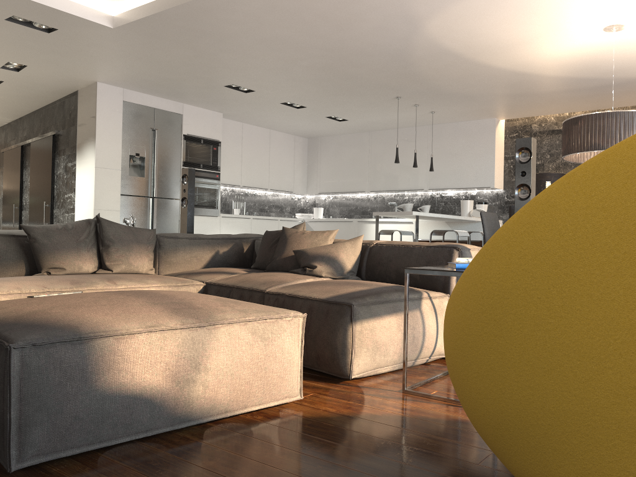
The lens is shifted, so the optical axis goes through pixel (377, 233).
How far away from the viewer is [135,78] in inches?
253

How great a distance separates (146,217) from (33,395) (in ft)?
19.7

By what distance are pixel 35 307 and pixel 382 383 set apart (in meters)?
1.48

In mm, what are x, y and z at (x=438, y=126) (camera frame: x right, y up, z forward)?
(955, 1676, 8583)

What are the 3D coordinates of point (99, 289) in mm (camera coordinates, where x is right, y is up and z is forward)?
(-1550, -315, 3041)

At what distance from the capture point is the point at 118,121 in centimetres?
682

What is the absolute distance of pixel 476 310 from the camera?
109 centimetres

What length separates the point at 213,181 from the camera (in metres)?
8.04

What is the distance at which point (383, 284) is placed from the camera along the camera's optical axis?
3009 millimetres

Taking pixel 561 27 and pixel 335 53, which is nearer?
pixel 561 27

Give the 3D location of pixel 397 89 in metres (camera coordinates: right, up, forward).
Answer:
(0.24, 1.74, 6.62)

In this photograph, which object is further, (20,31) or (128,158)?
(128,158)

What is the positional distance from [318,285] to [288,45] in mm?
3042

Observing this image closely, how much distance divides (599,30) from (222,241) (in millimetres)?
3615

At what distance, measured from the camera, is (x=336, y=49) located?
528cm

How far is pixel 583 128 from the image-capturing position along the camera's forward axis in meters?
4.36

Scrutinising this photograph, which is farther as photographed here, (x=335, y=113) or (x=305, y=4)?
(x=335, y=113)

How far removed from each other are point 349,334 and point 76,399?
4.04 feet

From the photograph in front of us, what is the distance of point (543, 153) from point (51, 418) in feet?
24.5

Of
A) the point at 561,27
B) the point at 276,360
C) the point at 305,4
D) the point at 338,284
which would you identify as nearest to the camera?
the point at 276,360

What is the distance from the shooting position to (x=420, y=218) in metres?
7.08

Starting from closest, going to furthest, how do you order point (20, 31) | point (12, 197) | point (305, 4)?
1. point (305, 4)
2. point (20, 31)
3. point (12, 197)

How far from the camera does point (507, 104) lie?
23.7ft
